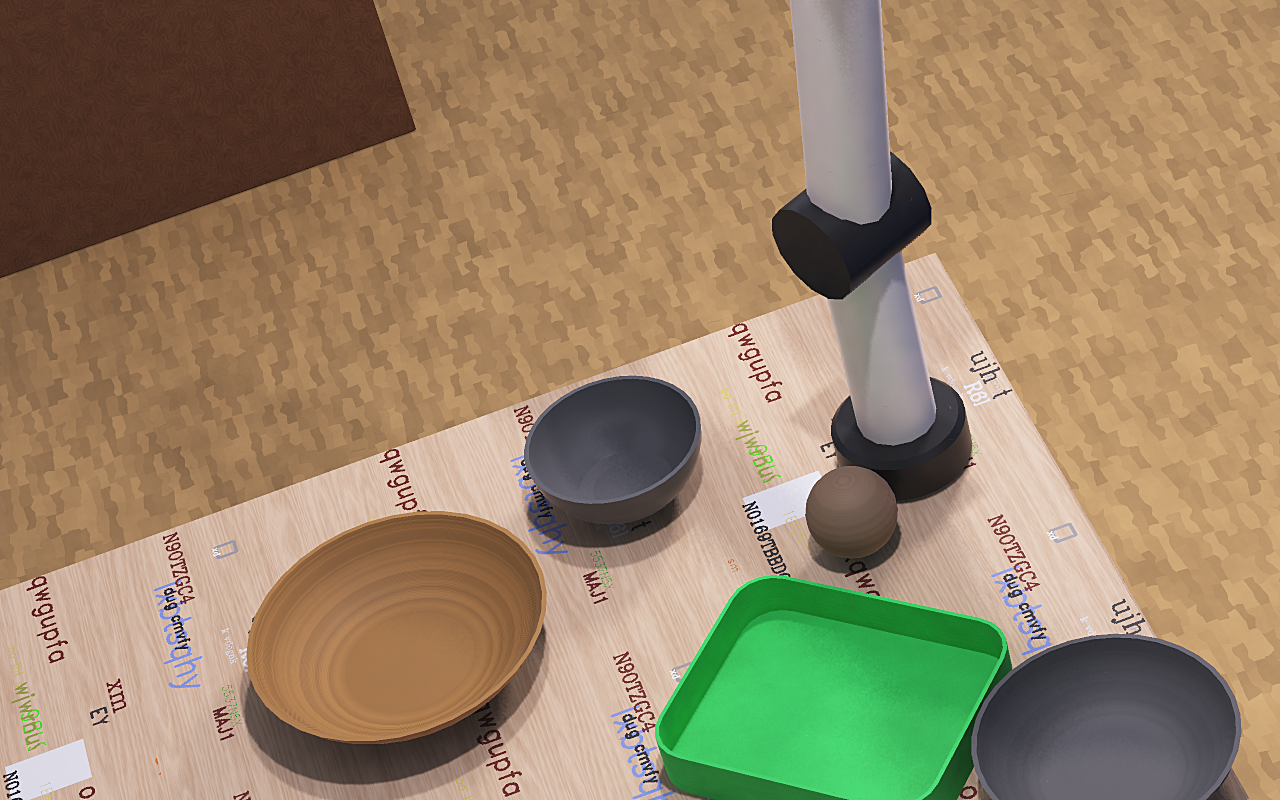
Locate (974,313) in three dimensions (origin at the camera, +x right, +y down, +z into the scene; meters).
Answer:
(0.333, -0.086, 3.551)

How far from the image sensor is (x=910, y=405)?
2199mm

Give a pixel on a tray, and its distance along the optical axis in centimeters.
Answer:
[830, 697], 212.0 centimeters

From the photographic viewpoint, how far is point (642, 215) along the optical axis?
12.378ft

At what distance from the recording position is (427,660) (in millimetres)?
2213

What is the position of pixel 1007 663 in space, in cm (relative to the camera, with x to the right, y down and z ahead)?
(21.5, 15.4, 208.2)

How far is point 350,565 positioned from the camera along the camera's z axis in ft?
7.42

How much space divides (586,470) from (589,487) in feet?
0.05

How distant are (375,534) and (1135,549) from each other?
118.9 centimetres

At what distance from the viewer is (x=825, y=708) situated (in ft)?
6.94

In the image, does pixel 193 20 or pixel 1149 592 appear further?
pixel 193 20

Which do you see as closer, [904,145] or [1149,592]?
[1149,592]

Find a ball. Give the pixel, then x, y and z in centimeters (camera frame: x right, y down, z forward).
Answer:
[851, 512], at (12.8, 6.8, 216.4)

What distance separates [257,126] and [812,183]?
1898 mm

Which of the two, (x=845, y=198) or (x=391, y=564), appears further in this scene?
(x=391, y=564)

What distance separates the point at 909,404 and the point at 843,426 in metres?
0.06

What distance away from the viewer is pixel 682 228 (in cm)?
374.3

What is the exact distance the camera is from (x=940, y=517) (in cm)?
221.3

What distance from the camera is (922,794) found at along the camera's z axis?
2.05 m
